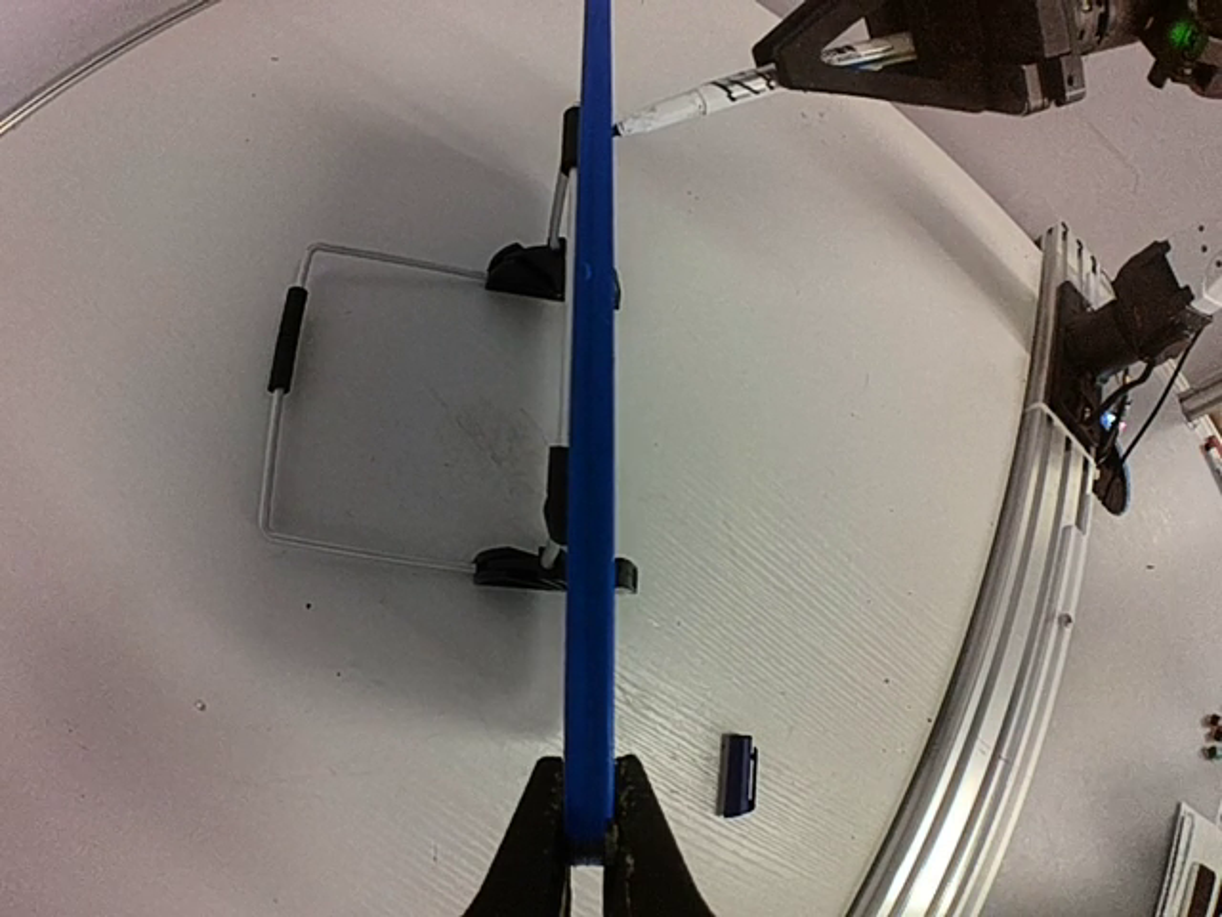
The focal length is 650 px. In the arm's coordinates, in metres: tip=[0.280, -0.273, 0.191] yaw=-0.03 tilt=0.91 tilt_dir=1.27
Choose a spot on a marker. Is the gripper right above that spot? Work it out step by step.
Marker: at (732, 90)
Where the gripper would land: (457, 736)
Gap right in the picture ~ 0.044 m
Gap up in the picture ~ 0.185 m
Picture right, in the arm's axes = (cos(yaw), sin(yaw)) = (cos(-0.03), sin(-0.03)) = (1.000, -0.030)
Picture up, in the arm's axes = (-sin(yaw), cos(yaw)) = (0.030, 1.000)
Move = gap right * picture right + gap up * picture up = 0.044 * (1.000, -0.030) + 0.185 * (0.030, 1.000) = (0.050, 0.184) m
Target = tip + move = (0.280, -0.273) + (0.050, 0.184) = (0.330, -0.089) m
Length of the move = sqrt(0.050**2 + 0.184**2) = 0.191 m
Lined up (within 0.02 m)? 0.191 >= 0.02, so no
